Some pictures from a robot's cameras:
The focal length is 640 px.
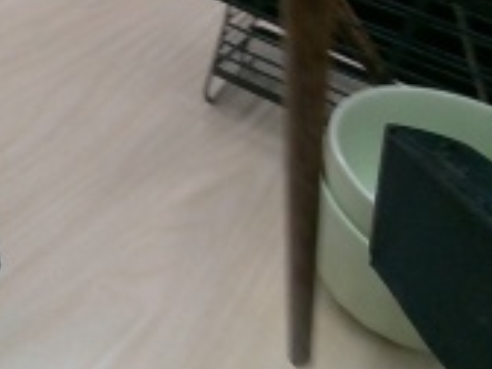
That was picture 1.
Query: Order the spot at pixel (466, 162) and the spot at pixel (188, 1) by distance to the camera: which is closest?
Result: The spot at pixel (466, 162)
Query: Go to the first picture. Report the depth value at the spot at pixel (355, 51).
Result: 16.5 inches
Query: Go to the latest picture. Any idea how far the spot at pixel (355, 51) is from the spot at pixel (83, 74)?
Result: 7.0 inches
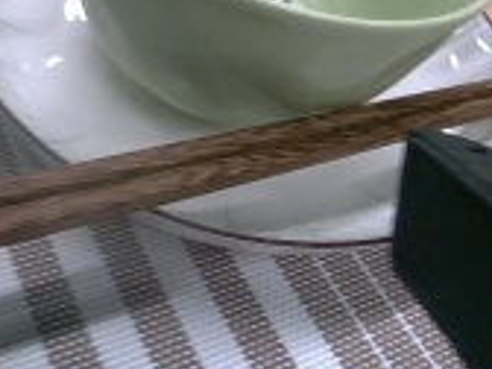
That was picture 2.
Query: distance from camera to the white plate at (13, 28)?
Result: 7.5 inches
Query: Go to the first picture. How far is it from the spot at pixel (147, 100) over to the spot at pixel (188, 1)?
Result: 6.5 inches
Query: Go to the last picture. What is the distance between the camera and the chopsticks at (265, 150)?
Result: 6.1 inches
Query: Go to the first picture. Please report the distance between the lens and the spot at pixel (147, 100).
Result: 16.4 inches
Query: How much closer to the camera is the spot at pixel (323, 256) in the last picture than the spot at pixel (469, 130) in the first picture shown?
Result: 6.0 inches
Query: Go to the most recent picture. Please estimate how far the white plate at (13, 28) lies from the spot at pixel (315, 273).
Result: 4.6 inches
